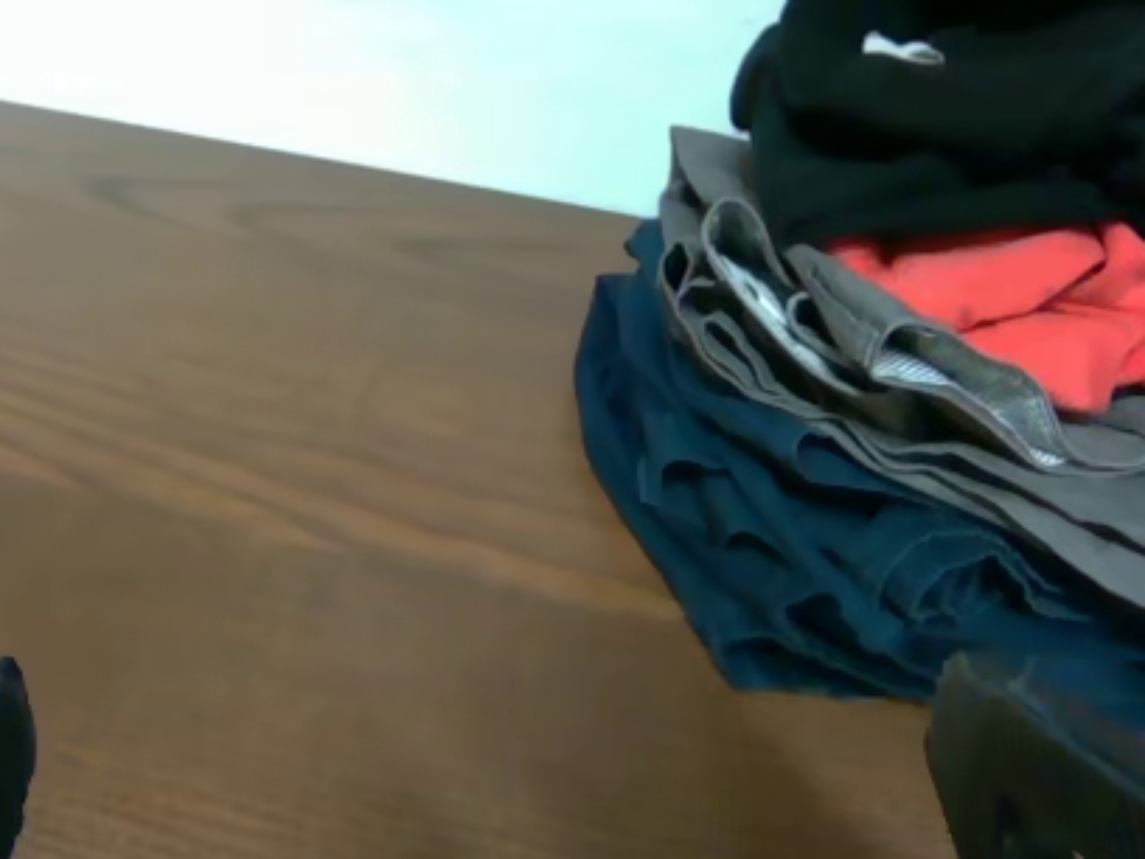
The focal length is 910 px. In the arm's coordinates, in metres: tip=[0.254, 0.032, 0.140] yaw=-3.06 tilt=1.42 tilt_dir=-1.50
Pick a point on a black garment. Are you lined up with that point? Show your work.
Black garment: at (1135, 102)
Where the gripper would land, going straight down: below the picture
Error right in the picture ≈ 0.202 m
Error up in the picture ≈ 0.222 m
Picture right, in the arm's axes = (cos(yaw), sin(yaw)) = (cos(-3.06), sin(-3.06)) = (-0.997, -0.082)
Picture up, in the arm's axes = (-sin(yaw), cos(yaw)) = (0.082, -0.997)
Move = error right × picture right + error up × picture up = 0.202 × (-0.997, -0.082) + 0.222 × (0.082, -0.997) = (-0.183, -0.238) m
Target = tip + move = (0.254, 0.032) + (-0.183, -0.238) = (0.071, -0.206) m
Distance to move = √((-0.183)² + (-0.238)²) = 0.300 m
Lined up (within 0.02 m)? 0.300 ≥ 0.02, so no
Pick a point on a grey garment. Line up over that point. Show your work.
Grey garment: at (927, 388)
Where the gripper would land, going straight down: below the picture
Error right in the picture ≈ 0.137 m
Error up in the picture ≈ 0.164 m
Picture right, in the arm's axes = (cos(yaw), sin(yaw)) = (cos(-3.06), sin(-3.06)) = (-0.997, -0.082)
Picture up, in the arm's axes = (-sin(yaw), cos(yaw)) = (0.082, -0.997)
Move = error right × picture right + error up × picture up = 0.137 × (-0.997, -0.082) + 0.164 × (0.082, -0.997) = (-0.123, -0.175) m
Target = tip + move = (0.254, 0.032) + (-0.123, -0.175) = (0.131, -0.143) m
Distance to move = √((-0.123)² + (-0.175)²) = 0.214 m
Already lined up (within 0.02 m)? 0.214 ≥ 0.02, so no
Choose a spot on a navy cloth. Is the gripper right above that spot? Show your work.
Navy cloth: at (840, 582)
Where the gripper would land, going straight down: below the picture
Error right in the picture ≈ 0.124 m
Error up in the picture ≈ 0.147 m
Picture right, in the arm's axes = (cos(yaw), sin(yaw)) = (cos(-3.06), sin(-3.06)) = (-0.997, -0.082)
Picture up, in the arm's axes = (-sin(yaw), cos(yaw)) = (0.082, -0.997)
Move = error right × picture right + error up × picture up = 0.124 × (-0.997, -0.082) + 0.147 × (0.082, -0.997) = (-0.112, -0.157) m
Target = tip + move = (0.254, 0.032) + (-0.112, -0.157) = (0.142, -0.125) m
Distance to move = √((-0.112)² + (-0.157)²) = 0.193 m
Lined up (within 0.02 m)? 0.193 ≥ 0.02, so no
